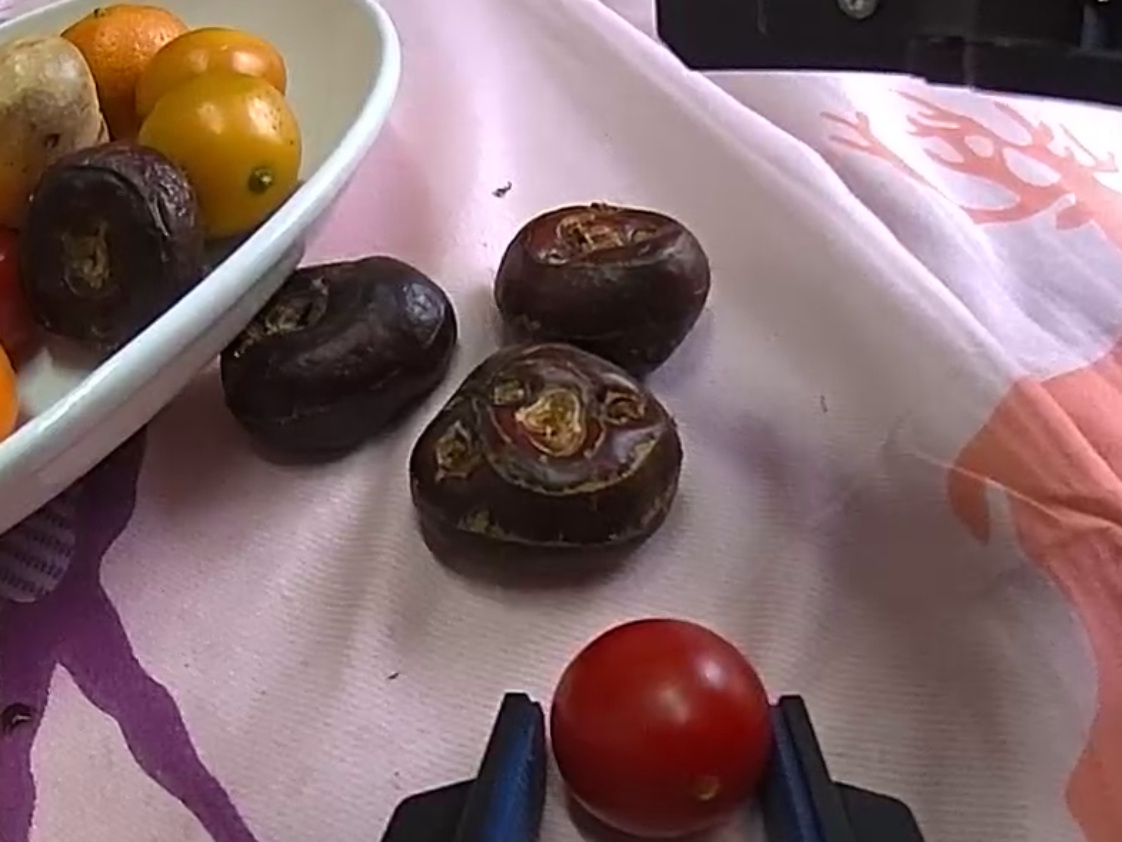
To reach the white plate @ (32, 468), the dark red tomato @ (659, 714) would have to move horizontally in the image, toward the left.
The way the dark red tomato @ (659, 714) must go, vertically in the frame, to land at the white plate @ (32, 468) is up.
